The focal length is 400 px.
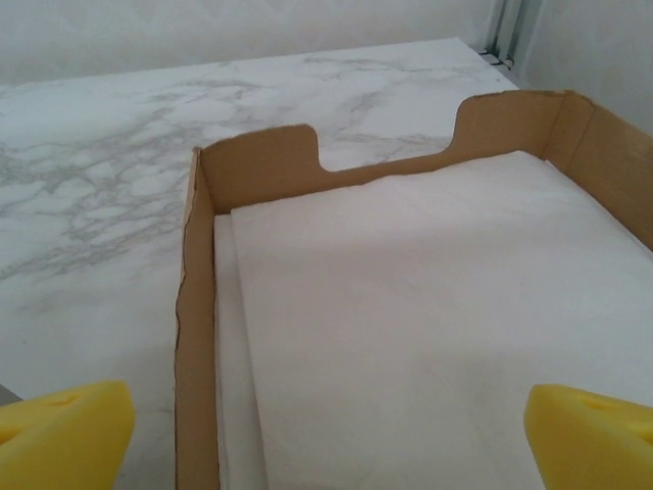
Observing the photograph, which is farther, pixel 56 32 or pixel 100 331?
pixel 56 32

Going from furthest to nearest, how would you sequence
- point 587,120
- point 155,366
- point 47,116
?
1. point 47,116
2. point 587,120
3. point 155,366

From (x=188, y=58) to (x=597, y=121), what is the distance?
38.0 centimetres

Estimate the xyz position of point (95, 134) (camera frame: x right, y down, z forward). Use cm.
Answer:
(-18.2, -9.0, 31.4)

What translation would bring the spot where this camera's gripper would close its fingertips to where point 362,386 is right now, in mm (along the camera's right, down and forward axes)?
(13, 15, 55)

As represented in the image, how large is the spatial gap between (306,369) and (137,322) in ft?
0.299

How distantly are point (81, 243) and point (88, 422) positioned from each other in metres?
0.181

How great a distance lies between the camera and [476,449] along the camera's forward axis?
0.132 m

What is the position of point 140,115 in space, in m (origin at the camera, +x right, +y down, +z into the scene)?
(-0.155, -0.111, 0.333)

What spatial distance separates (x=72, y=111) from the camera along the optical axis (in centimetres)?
34.2

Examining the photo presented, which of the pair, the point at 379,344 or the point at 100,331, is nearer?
the point at 379,344

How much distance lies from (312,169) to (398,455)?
14.5 centimetres

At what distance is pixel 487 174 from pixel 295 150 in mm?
110

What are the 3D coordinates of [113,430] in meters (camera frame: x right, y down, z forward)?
(-0.047, 0.040, 0.087)

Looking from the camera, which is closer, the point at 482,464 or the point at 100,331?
the point at 482,464

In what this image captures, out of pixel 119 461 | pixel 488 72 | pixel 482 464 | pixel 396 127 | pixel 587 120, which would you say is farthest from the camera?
pixel 488 72

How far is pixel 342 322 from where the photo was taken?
6.59 inches

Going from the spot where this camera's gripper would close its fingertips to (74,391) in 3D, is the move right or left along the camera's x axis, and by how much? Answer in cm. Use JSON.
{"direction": "left", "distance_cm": 5.4}

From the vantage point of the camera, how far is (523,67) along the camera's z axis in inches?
17.45

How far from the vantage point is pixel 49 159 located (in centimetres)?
29.2

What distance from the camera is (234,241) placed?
0.202m

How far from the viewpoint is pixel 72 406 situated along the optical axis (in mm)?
77

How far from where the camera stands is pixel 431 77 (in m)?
0.368

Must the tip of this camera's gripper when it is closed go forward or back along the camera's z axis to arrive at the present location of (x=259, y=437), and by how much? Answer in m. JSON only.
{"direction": "forward", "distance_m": 0.043}

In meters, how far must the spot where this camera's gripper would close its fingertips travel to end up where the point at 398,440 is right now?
0.056

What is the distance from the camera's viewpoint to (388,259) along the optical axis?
0.190m

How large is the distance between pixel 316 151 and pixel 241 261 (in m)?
0.071
